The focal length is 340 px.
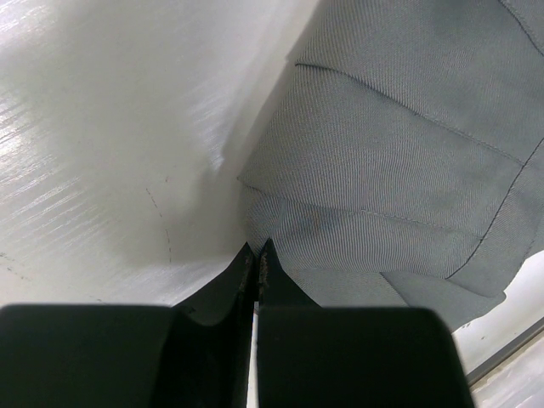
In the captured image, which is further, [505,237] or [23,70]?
[505,237]

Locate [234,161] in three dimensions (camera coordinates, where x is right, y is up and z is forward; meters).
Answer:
(-0.015, 0.018, 0.129)

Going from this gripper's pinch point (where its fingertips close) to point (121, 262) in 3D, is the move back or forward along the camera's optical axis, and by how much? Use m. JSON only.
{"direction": "back", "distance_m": 0.019}

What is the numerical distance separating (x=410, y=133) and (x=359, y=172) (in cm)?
3.0

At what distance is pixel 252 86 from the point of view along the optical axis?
0.119 metres

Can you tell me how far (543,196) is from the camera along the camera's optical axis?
206mm

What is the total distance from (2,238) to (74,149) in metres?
0.040

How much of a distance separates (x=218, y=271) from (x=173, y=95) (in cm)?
7.7

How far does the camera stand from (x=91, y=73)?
0.326 ft

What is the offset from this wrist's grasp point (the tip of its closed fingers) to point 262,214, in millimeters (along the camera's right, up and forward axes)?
(2, 14, -11)

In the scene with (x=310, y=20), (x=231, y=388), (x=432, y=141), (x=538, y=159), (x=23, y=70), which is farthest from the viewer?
(x=538, y=159)

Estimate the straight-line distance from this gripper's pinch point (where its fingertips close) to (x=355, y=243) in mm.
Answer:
46

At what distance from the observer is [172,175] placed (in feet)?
0.402

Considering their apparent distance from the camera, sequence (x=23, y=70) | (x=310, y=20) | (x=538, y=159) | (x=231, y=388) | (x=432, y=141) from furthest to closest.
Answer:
(x=538, y=159)
(x=432, y=141)
(x=310, y=20)
(x=23, y=70)
(x=231, y=388)

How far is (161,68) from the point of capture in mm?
106

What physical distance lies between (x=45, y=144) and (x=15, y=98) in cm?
1.5

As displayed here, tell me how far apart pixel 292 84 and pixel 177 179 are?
0.055m

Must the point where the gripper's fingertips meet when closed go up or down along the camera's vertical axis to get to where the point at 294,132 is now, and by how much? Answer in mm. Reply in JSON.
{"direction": "up", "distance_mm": 45}

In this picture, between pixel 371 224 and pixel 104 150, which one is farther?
pixel 371 224

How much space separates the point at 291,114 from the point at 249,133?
1.7 cm

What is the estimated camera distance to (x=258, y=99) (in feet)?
0.400

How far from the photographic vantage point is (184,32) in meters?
0.104

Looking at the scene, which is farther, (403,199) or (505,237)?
(505,237)

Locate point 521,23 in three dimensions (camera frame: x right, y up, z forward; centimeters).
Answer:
(10.9, 8.1, 14.5)

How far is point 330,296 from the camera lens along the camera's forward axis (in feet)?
0.578

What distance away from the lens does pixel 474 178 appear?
6.90 inches

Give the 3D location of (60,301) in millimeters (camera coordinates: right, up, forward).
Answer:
(-82, -36, 128)
